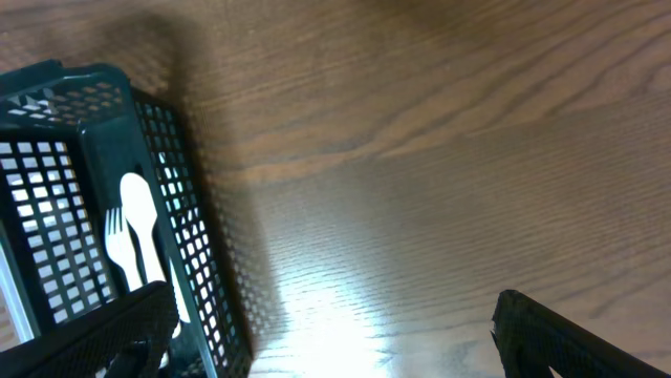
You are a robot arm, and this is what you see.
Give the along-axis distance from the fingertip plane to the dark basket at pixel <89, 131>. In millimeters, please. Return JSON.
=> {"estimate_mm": 233}
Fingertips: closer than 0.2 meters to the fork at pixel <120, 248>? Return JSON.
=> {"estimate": false}
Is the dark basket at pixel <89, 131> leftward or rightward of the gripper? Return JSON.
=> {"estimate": "left"}
